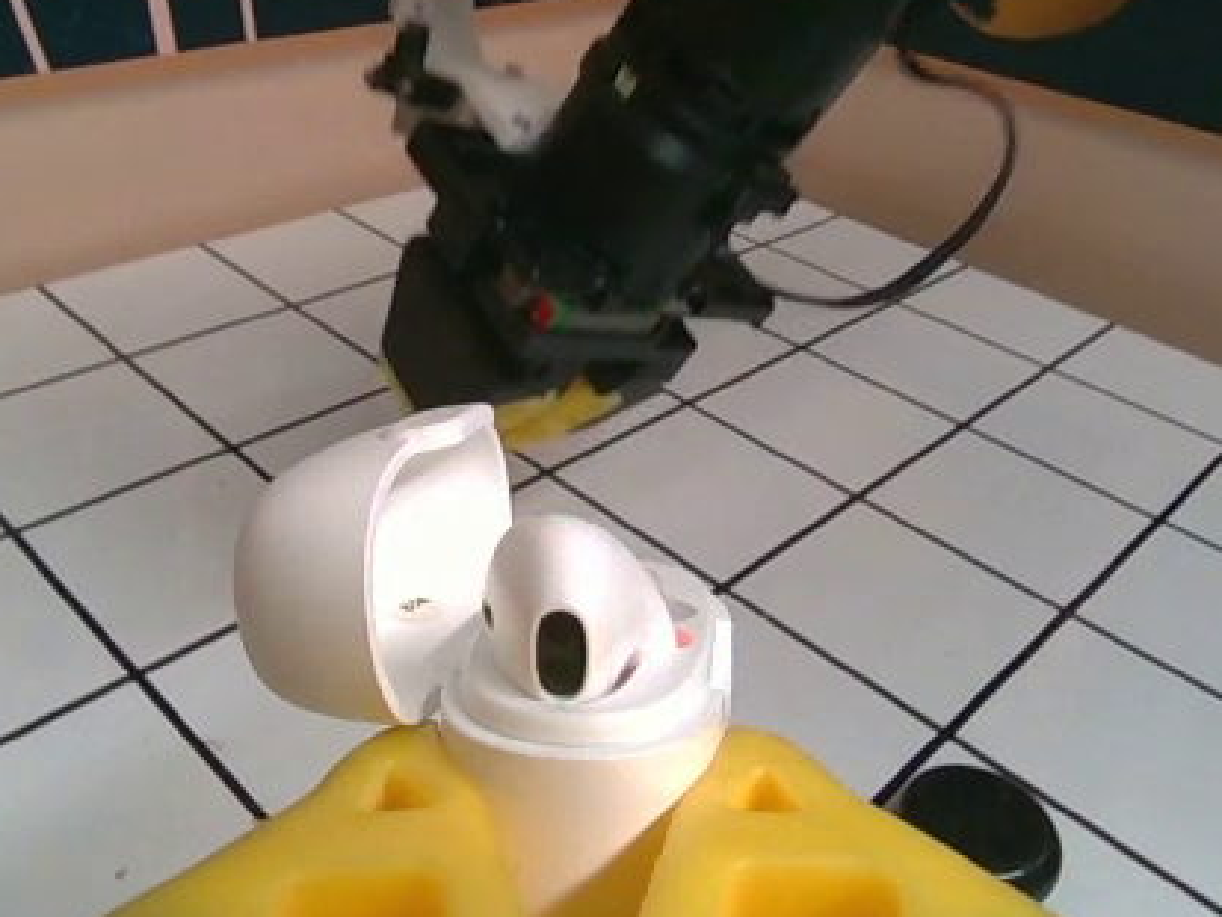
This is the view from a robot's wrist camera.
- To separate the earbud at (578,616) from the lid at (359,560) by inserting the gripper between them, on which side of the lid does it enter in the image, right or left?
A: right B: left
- A
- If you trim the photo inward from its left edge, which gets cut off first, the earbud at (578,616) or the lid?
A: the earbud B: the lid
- B
